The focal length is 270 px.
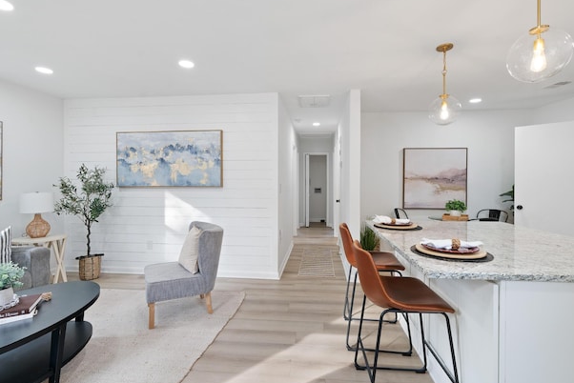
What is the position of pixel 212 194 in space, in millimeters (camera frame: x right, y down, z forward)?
(-1065, 47, 3913)

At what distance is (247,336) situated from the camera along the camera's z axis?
2.35m

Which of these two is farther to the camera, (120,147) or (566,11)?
(120,147)

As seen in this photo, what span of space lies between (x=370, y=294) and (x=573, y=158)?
3952mm

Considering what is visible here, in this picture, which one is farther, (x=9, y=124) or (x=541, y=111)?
(x=541, y=111)

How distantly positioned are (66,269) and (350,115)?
15.5 feet

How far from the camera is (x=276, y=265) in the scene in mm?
3806

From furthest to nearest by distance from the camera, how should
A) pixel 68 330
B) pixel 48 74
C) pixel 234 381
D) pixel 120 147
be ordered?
pixel 120 147 > pixel 48 74 > pixel 68 330 > pixel 234 381

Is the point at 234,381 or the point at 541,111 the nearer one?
the point at 234,381

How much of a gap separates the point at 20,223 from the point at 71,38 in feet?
8.45

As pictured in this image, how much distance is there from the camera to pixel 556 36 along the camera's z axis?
1.44m

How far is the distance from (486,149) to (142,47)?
5.38m

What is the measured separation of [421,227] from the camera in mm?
2350

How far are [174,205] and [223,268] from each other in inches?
44.9

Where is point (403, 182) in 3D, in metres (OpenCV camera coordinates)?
(2.11, -0.16, 4.93)

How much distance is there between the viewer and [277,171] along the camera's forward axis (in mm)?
3806

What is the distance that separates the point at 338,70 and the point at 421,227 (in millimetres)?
1871

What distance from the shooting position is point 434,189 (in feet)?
15.9

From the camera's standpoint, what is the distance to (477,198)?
4817 mm

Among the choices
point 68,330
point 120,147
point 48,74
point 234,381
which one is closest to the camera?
point 234,381

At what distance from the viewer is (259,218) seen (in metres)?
3.86

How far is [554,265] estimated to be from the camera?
124 centimetres

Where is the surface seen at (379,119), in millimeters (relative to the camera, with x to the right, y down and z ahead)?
(1704, -1319, 4986)
